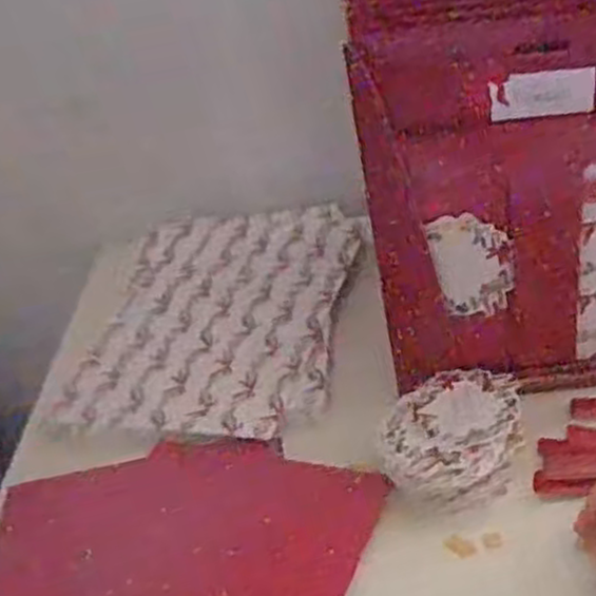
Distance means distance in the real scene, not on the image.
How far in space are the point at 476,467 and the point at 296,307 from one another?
235mm

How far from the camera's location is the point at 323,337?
2.007 ft

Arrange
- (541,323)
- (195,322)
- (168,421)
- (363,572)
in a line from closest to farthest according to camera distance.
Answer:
(363,572) < (541,323) < (168,421) < (195,322)

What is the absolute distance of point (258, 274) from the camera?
684 millimetres

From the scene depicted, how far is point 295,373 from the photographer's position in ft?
1.91

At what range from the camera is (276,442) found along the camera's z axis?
534 mm

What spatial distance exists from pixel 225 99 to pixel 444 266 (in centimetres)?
36.8

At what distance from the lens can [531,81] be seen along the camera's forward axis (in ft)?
1.41

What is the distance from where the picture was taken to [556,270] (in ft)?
1.55

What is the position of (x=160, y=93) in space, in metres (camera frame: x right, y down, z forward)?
(-0.111, -0.170, 0.767)

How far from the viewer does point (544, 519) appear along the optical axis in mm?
448

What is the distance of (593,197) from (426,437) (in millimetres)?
169

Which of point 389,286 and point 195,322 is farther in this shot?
point 195,322

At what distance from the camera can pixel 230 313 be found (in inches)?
25.51

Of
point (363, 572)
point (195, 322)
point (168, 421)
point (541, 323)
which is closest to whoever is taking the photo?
point (363, 572)

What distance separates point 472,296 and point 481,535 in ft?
0.48

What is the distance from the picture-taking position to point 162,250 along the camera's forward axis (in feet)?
2.45

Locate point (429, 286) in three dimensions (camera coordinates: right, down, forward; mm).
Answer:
(80, -7, 488)

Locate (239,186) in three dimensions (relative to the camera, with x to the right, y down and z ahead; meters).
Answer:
(-0.050, -0.101, 0.804)

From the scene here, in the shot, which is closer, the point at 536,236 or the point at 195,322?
the point at 536,236

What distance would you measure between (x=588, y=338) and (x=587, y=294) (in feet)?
0.11

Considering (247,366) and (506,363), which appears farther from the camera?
(247,366)

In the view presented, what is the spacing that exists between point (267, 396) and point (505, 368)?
0.545ft
